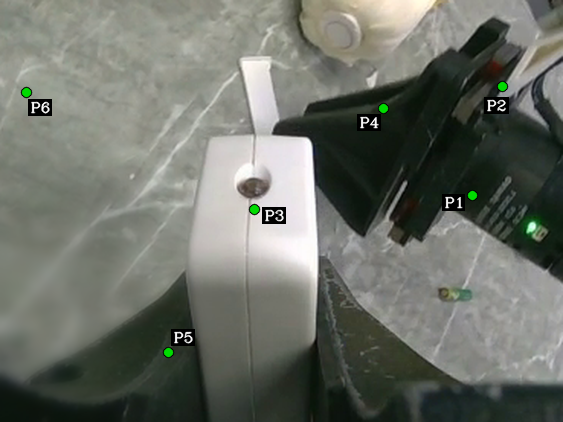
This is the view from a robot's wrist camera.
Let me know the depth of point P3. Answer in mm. Roughly 94 mm.
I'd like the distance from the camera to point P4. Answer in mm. Close to 271 mm.
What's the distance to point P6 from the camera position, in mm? Depth: 266 mm.
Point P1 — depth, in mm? I'd estimate 265 mm.
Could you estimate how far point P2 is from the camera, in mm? Maybe 239 mm.
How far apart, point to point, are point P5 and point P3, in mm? I'd say 25 mm.
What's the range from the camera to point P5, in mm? About 90 mm.
